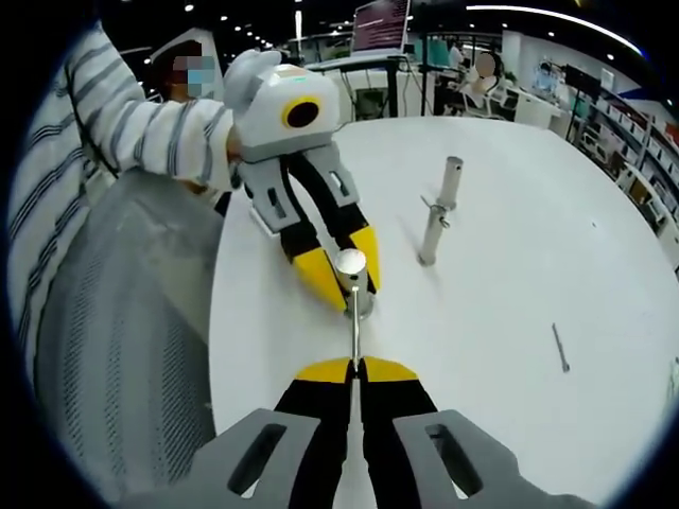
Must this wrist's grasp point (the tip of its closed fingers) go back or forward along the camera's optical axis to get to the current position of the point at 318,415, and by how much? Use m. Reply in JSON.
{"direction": "back", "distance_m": 0.068}

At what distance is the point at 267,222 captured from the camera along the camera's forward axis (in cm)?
14.1

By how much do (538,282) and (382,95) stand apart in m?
2.263

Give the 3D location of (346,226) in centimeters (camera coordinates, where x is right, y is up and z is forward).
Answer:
(-0.3, 2.4, 16.1)

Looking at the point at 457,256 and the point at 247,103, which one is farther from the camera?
the point at 457,256

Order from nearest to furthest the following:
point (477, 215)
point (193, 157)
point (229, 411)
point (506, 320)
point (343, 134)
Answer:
1. point (229, 411)
2. point (506, 320)
3. point (193, 157)
4. point (477, 215)
5. point (343, 134)

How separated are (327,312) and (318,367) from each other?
9.2cm

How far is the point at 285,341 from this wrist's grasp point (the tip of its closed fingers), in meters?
0.071

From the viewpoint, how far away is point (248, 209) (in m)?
0.289

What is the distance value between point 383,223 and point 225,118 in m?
0.202

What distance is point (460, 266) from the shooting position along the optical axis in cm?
19.8

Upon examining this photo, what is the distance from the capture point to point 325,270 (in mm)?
145

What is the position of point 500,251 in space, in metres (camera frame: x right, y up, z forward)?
(0.162, 0.008, 0.204)

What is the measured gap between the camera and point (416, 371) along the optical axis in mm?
145

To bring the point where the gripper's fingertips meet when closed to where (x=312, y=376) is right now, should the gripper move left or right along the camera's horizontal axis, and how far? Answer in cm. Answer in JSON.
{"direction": "left", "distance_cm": 1.9}

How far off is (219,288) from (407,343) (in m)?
0.191

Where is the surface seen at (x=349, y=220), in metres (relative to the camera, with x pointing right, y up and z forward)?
(0.000, 0.029, 0.163)

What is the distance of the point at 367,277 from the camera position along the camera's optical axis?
0.522ft

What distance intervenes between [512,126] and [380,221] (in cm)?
69.0

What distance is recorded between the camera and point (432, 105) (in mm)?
1633

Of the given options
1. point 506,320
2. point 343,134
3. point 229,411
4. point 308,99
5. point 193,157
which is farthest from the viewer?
point 343,134

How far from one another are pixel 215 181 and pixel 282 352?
0.190m

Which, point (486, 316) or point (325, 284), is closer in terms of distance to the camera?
point (325, 284)

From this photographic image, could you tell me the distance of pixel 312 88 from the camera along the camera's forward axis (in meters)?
0.106

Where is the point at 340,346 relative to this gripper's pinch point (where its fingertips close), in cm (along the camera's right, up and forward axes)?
(-1.2, -0.5, 3.9)

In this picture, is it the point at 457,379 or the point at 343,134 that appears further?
the point at 343,134

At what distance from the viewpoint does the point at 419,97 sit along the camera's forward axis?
1.516m
